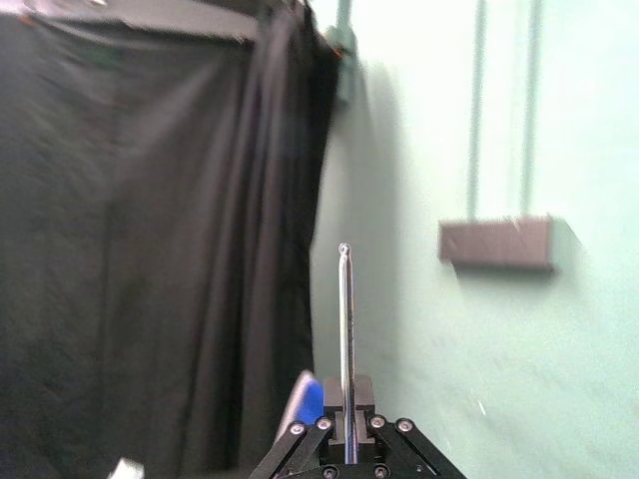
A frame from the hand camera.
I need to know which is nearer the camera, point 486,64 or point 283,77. point 486,64
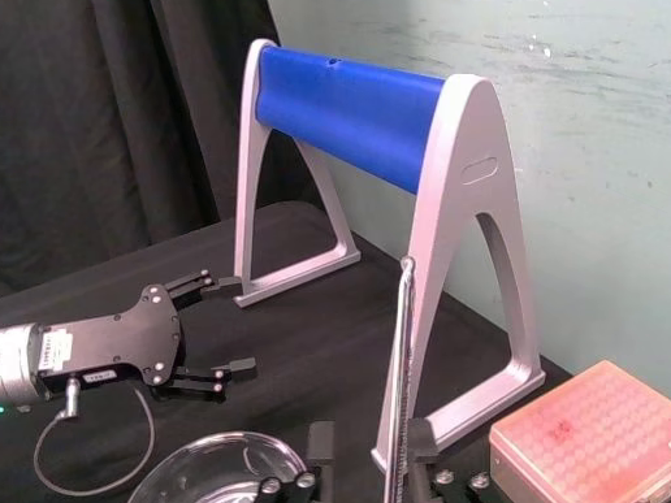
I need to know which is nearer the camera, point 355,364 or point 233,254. point 355,364
